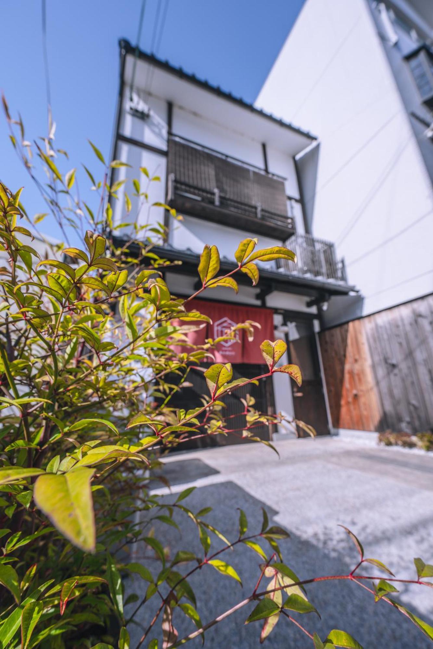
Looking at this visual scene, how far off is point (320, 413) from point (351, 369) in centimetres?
98

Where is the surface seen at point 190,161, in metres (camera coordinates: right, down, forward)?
(-0.45, -2.90, 4.40)

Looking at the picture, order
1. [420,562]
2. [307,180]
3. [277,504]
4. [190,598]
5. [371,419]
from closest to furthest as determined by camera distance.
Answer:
[420,562], [190,598], [277,504], [371,419], [307,180]

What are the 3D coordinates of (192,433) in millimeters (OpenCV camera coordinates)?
(-234, 1060, 2414)

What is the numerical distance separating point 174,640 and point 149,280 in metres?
0.65

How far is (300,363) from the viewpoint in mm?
4656

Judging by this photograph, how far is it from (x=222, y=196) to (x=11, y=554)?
486 centimetres

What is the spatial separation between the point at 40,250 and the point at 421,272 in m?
5.23

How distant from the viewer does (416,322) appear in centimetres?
354

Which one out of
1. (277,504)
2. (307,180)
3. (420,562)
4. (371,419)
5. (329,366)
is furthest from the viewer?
(307,180)

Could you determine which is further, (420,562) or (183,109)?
(183,109)

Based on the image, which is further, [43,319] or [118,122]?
[118,122]

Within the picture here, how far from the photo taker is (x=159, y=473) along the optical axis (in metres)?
2.59

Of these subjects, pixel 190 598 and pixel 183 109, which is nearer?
pixel 190 598

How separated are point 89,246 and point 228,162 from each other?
5.37 meters

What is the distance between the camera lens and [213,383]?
33 centimetres

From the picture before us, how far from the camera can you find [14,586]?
0.97 ft

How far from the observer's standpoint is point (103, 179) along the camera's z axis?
68 centimetres

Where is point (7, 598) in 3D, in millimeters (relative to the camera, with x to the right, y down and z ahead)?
(-429, 564, 511)

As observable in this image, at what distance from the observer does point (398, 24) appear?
5305mm

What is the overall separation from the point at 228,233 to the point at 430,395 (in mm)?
4008

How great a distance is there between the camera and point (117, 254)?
961 millimetres

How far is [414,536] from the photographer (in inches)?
51.4
